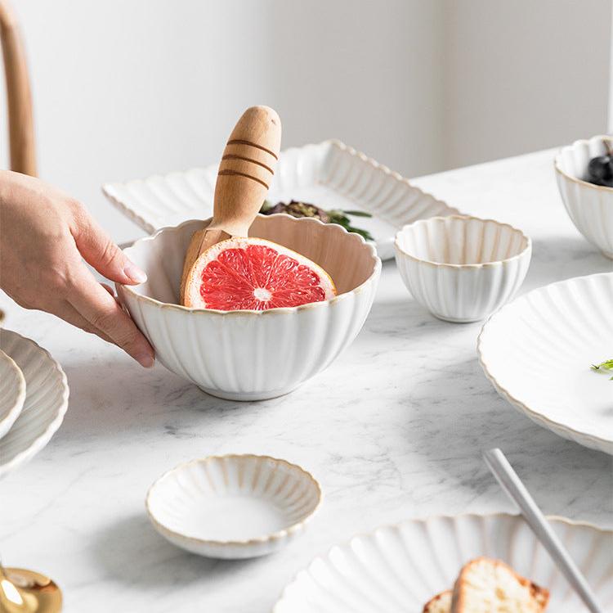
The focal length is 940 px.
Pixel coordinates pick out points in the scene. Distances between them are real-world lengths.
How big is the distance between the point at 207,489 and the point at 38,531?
4.8 inches

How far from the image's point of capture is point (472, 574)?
518 mm

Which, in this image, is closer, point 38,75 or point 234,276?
point 234,276

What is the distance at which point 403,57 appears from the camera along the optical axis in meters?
2.80

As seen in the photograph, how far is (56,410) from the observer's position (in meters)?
0.70

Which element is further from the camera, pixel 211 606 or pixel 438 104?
pixel 438 104

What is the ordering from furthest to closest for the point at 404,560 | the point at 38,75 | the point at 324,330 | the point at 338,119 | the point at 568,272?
the point at 338,119, the point at 38,75, the point at 568,272, the point at 324,330, the point at 404,560

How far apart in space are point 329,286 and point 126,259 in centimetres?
18

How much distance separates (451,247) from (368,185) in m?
0.32

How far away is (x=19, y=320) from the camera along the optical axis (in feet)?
3.29

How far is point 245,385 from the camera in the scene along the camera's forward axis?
30.6 inches

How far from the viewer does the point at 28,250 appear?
2.59 ft

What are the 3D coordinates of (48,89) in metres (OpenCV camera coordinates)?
(-0.66, -0.55, 2.40)

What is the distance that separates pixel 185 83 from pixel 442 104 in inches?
32.8

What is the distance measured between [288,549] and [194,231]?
37cm

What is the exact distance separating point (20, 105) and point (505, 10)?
1579 millimetres

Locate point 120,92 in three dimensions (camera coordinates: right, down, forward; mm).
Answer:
(-493, -567, 2490)

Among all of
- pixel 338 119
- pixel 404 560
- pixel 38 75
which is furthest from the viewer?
pixel 338 119

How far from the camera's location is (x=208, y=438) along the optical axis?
0.77 meters

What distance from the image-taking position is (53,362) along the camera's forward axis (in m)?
0.76

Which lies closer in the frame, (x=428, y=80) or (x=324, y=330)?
(x=324, y=330)

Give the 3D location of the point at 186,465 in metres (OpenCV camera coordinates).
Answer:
(-0.09, 0.11, 0.67)

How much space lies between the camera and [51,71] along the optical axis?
7.85ft
